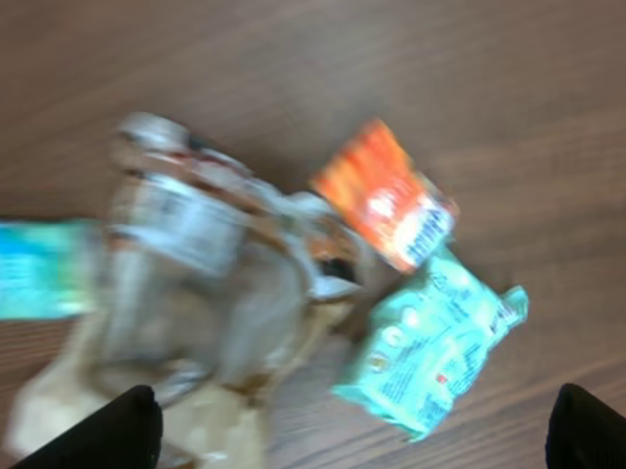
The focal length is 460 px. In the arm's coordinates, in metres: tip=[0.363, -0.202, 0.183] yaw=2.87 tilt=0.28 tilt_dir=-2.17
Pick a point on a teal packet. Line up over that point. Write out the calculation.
Teal packet: pixel (443, 321)
Spot straight below the gripper: (300, 259)
Error right in the picture ≈ 0.084 m
Error up in the picture ≈ -0.039 m
Picture right, in the arm's axes = (cos(yaw), sin(yaw)) = (cos(2.87), sin(2.87)) = (-0.963, 0.268)
Picture up, in the arm's axes = (-sin(yaw), cos(yaw)) = (-0.268, -0.963)
Move = error right × picture right + error up × picture up = 0.084 × (-0.963, 0.268) + (-0.039) × (-0.268, -0.963) = (-0.070, 0.060) m
Goal = tip + move = (0.363, -0.202) + (-0.070, 0.060) = (0.293, -0.142) m
Length of the move = √((-0.070)² + 0.060²) = 0.092 m
Lined up before moving (within 0.02 m)? 0.092 ≥ 0.02, so no
